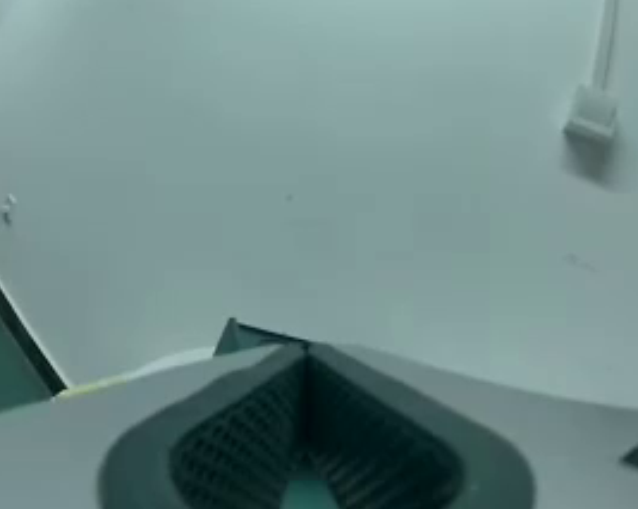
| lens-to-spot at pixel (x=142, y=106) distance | 95 cm |
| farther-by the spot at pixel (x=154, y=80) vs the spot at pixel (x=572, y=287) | 35 cm |
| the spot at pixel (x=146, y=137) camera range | 93 cm |
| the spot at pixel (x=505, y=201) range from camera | 62 cm |
